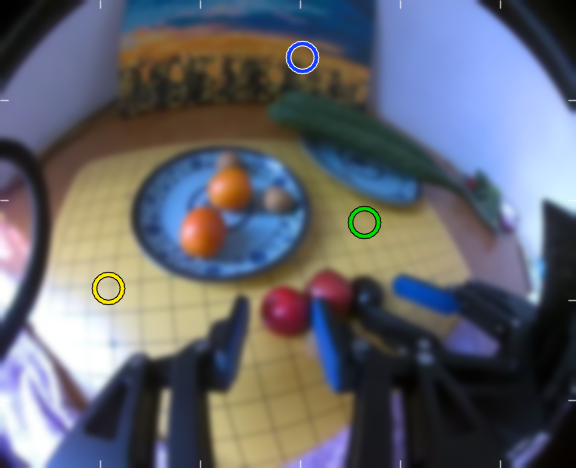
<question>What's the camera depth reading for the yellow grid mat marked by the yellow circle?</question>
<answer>approximately 12.3 cm</answer>
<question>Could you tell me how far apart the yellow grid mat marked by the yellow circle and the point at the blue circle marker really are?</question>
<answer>approximately 44.6 cm</answer>
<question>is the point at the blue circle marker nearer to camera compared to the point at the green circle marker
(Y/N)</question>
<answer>N</answer>
